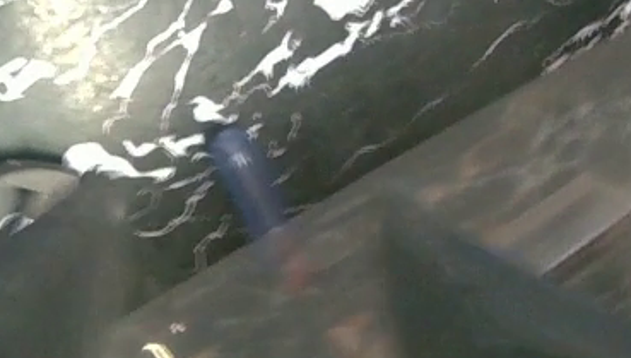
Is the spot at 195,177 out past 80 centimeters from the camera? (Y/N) N
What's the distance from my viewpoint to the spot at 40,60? About 28 centimeters
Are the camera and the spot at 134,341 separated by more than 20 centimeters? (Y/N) Y
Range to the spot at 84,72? About 29 centimeters
